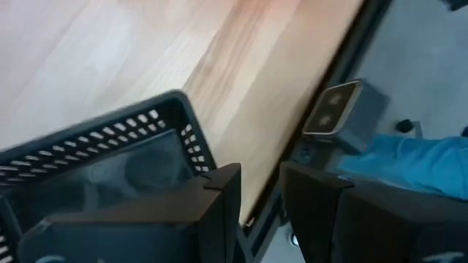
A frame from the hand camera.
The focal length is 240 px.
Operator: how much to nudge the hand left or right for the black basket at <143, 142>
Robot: Left by 0.084 m
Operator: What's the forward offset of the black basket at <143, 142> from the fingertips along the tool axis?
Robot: 0.078 m
